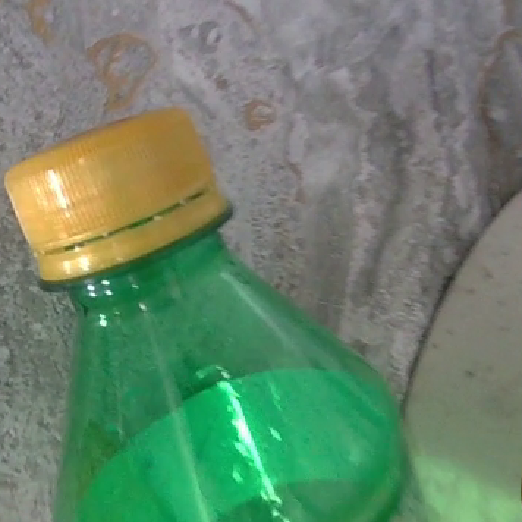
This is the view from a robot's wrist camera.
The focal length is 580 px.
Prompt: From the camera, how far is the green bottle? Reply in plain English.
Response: The distance between the camera and the green bottle comes out to 3.1 inches.

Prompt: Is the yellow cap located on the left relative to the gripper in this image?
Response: yes

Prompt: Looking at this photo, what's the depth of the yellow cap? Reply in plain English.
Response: The depth of the yellow cap is 3.0 inches.

